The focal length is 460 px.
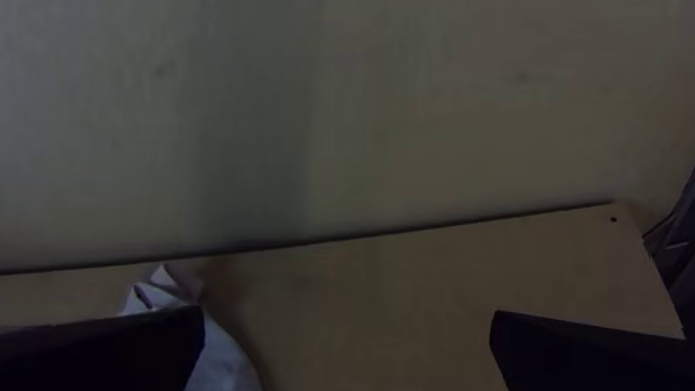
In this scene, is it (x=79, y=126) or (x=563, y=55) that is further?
(x=79, y=126)

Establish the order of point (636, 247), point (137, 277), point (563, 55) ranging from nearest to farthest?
1. point (563, 55)
2. point (636, 247)
3. point (137, 277)

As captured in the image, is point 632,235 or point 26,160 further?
point 632,235

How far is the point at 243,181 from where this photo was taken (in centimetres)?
37.5

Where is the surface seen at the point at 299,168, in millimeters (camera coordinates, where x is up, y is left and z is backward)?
(22, 39, -368)

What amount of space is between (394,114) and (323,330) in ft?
0.573

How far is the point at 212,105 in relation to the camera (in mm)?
322

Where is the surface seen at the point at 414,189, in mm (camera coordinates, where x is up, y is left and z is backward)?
(5, -57, -390)

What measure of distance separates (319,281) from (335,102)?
15.1cm

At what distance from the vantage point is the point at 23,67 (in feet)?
0.917

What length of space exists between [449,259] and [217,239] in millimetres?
213

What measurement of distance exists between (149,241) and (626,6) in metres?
0.462

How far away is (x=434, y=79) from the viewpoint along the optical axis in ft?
1.040

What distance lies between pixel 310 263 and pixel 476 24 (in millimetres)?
238

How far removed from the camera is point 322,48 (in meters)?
0.296

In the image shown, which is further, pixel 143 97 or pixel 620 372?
pixel 143 97

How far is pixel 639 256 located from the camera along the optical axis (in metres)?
0.355

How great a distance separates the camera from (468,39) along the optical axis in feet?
0.967

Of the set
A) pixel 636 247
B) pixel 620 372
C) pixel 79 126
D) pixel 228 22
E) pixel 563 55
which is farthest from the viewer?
pixel 636 247

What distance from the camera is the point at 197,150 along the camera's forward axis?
35.0 centimetres

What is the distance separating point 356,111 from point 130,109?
172mm

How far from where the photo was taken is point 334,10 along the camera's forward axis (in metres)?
0.277

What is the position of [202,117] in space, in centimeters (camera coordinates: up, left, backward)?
(5.9, 10.8, -32.9)
